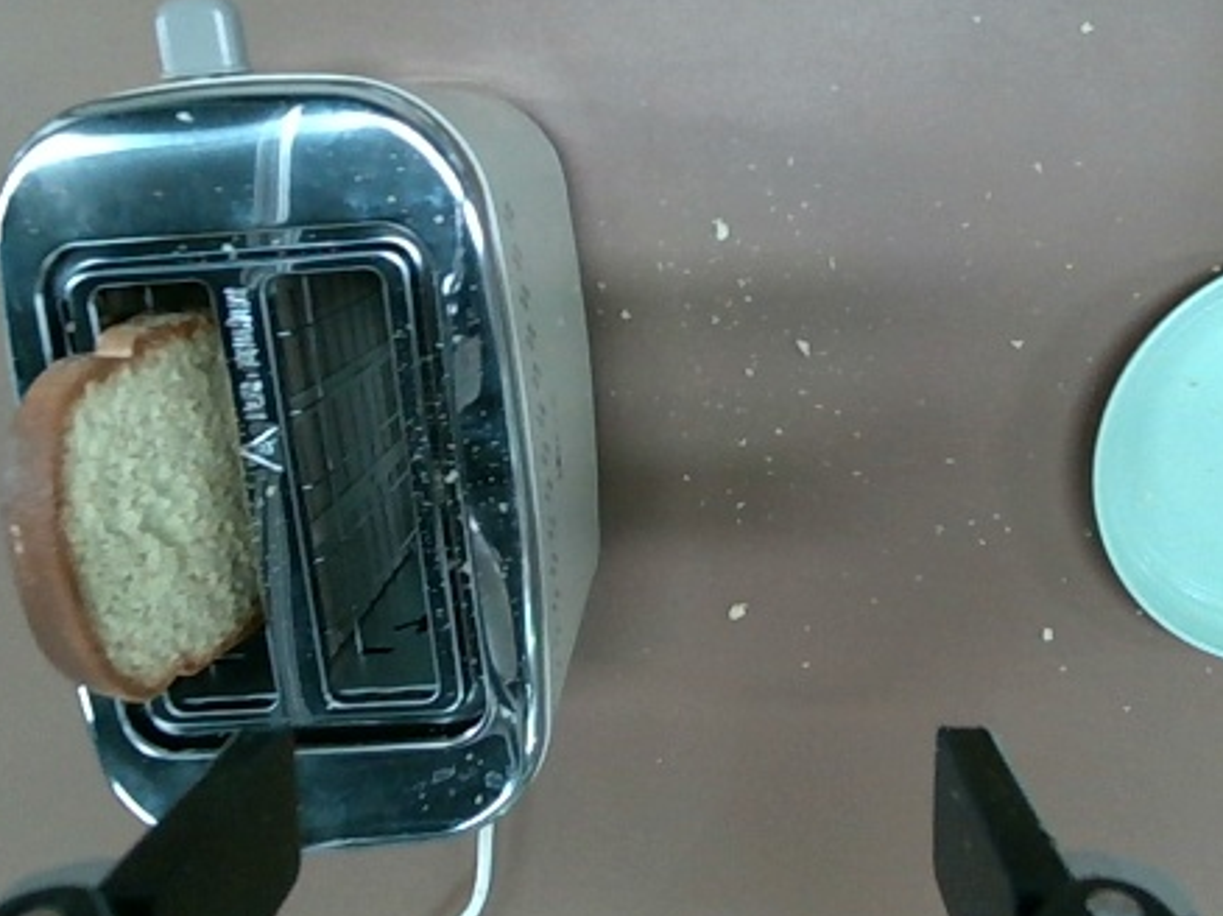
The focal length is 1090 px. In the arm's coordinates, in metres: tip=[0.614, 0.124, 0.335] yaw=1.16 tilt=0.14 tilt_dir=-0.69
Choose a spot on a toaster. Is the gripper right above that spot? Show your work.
Toaster: pixel (372, 233)
Spot straight below the gripper: (694, 309)
Error right in the image ≈ -0.085 m
Error up in the image ≈ 0.060 m
Image right, in the arm's axes = (cos(yaw), sin(yaw)) = (cos(1.16), sin(1.16)) = (0.399, 0.917)
Image up, in the arm's axes = (-sin(yaw), cos(yaw)) = (-0.917, 0.399)
Move = error right × image right + error up × image up = -0.085 × (0.399, 0.917) + 0.060 × (-0.917, 0.399) = (-0.089, -0.054) m
New position = tip + move = (0.614, 0.124) + (-0.089, -0.054) = (0.525, 0.070) m
Length of the move = √((-0.089)² + (-0.054)²) = 0.104 m
Lined up (within 0.02 m)? 0.104 ≥ 0.02, so no
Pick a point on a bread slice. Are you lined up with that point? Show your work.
Bread slice: pixel (135, 554)
Spot straight below the gripper: (694, 309)
Error right in the image ≈ -0.151 m
Error up in the image ≈ -0.026 m
Image right, in the arm's axes = (cos(yaw), sin(yaw)) = (cos(1.16), sin(1.16)) = (0.399, 0.917)
Image up, in the arm's axes = (-sin(yaw), cos(yaw)) = (-0.917, 0.399)
Move = error right × image right + error up × image up = -0.151 × (0.399, 0.917) + (-0.026) × (-0.917, 0.399) = (-0.036, -0.149) m
New position = tip + move = (0.614, 0.124) + (-0.036, -0.149) = (0.578, -0.025) m
Length of the move = √((-0.036)² + (-0.149)²) = 0.153 m
Lined up (within 0.02 m)? 0.153 ≥ 0.02, so no
